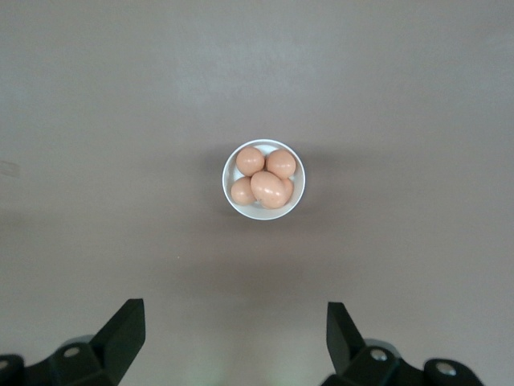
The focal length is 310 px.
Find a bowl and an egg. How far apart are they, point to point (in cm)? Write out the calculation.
Bowl: at (252, 211), depth ≈ 46.0 cm
Egg: at (250, 160), depth ≈ 42.7 cm
Difference across the image ≈ 7.1 cm
Depth difference = 46.0 - 42.7 = 3.3 cm
Distance = √(difference across the image² + depth difference²) = √(7.1² + 3.3²) = 7.8 cm
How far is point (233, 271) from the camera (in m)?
0.54
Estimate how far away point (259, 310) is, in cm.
55.7
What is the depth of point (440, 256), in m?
0.52
